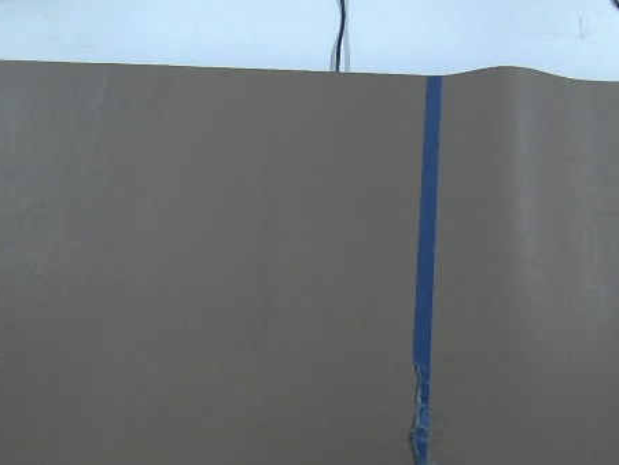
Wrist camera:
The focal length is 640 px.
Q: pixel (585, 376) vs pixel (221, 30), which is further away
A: Of pixel (585, 376) and pixel (221, 30), the one with the larger depth is pixel (221, 30).
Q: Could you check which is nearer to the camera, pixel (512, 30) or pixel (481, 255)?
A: When pixel (512, 30) and pixel (481, 255) are compared by distance to the camera, the closer is pixel (481, 255).
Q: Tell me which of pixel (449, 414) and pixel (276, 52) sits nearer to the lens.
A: In the depth comparison of pixel (449, 414) and pixel (276, 52), the closer one is pixel (449, 414).
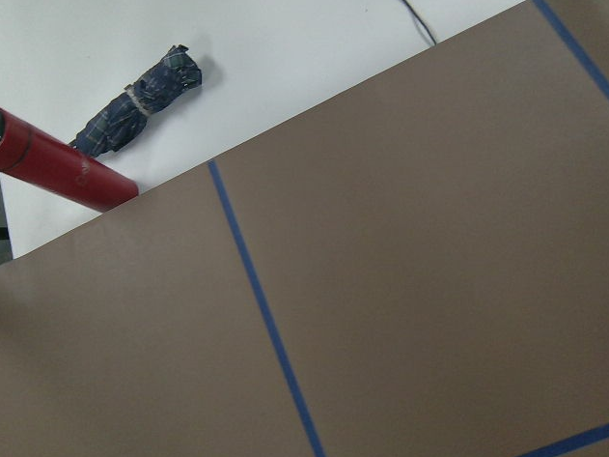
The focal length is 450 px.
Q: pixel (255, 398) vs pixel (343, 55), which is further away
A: Of pixel (255, 398) and pixel (343, 55), the one with the larger depth is pixel (343, 55).
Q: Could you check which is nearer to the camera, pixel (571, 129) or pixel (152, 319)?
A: When pixel (571, 129) and pixel (152, 319) are compared by distance to the camera, the closer is pixel (571, 129).
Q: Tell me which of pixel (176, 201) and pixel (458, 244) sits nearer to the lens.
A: In the depth comparison of pixel (176, 201) and pixel (458, 244), the closer one is pixel (458, 244).
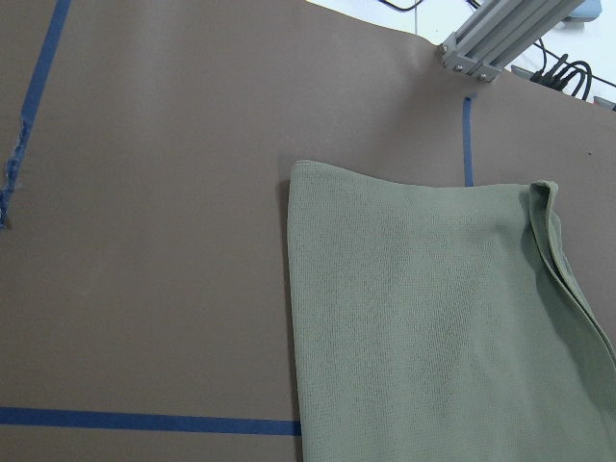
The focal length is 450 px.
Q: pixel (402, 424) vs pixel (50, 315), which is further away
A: Of pixel (402, 424) and pixel (50, 315), the one with the larger depth is pixel (402, 424).
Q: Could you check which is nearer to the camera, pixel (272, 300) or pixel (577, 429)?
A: When pixel (272, 300) and pixel (577, 429) are compared by distance to the camera, the closer is pixel (272, 300).
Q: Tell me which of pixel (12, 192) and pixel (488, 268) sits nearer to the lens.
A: In the depth comparison of pixel (12, 192) and pixel (488, 268), the closer one is pixel (12, 192).
